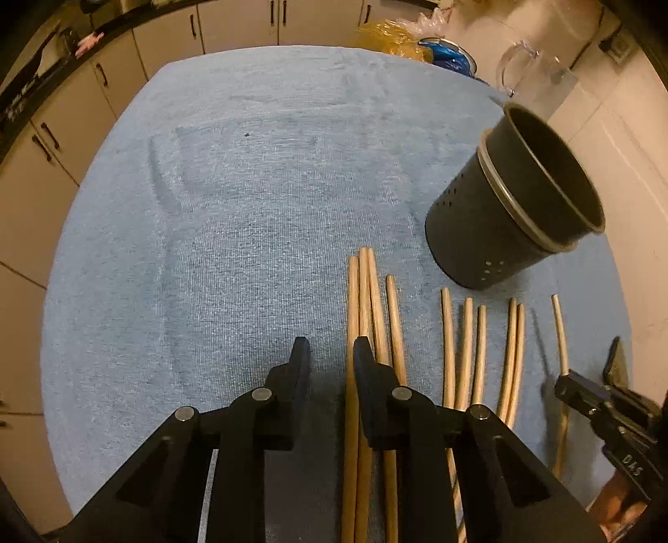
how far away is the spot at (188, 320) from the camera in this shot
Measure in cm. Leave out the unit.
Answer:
12.7
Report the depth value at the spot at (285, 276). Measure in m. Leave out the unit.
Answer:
0.143
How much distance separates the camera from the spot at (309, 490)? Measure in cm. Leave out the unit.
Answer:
10.4
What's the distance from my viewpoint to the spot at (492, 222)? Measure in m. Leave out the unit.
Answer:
0.106
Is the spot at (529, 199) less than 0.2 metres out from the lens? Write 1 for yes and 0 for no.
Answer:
1
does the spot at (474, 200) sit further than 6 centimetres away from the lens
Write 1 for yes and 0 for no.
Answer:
1
